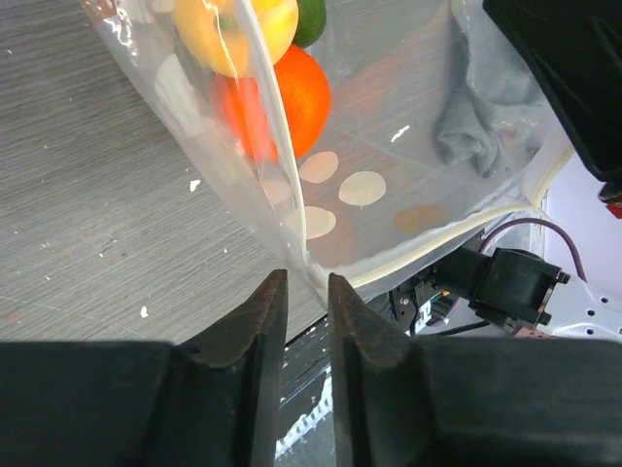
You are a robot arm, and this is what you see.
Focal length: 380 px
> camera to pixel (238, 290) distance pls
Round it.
Maybe 14 inches.
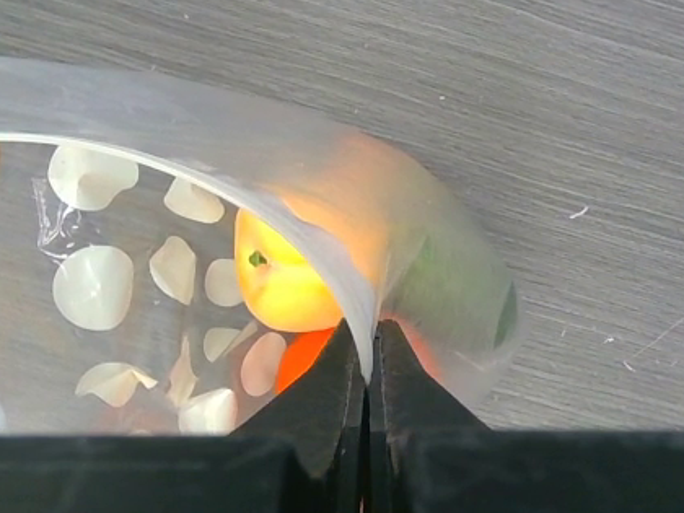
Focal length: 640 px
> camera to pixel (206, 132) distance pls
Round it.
Maybe 14 inches.
